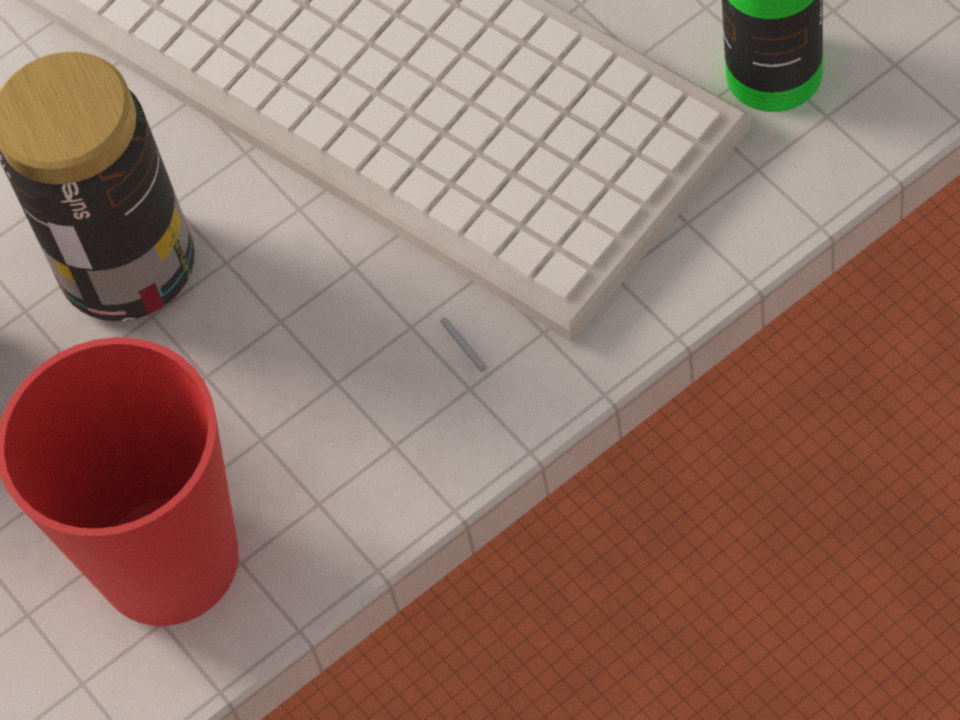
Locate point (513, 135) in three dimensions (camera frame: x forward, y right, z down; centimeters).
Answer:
(117.7, 1.4, -9.7)

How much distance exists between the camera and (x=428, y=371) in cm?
114.5

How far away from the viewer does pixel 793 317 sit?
2087mm

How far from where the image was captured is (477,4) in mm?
1213

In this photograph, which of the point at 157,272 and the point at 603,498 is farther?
the point at 603,498

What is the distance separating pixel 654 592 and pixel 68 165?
998 mm

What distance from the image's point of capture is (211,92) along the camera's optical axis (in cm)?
120.9

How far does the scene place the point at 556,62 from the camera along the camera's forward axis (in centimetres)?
119.7

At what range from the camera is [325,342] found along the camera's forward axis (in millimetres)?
1157

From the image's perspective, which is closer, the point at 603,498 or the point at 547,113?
the point at 547,113

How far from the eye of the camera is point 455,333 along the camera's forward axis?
1.149 m

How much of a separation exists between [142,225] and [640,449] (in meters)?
0.974

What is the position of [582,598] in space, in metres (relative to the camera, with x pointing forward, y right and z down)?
(1.993, 0.075, 0.175)

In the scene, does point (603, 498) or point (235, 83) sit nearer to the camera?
point (235, 83)

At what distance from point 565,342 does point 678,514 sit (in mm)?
889

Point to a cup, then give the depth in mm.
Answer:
(120, 467), 1100 mm

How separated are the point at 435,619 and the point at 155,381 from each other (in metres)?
0.967

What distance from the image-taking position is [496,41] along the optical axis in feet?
3.944
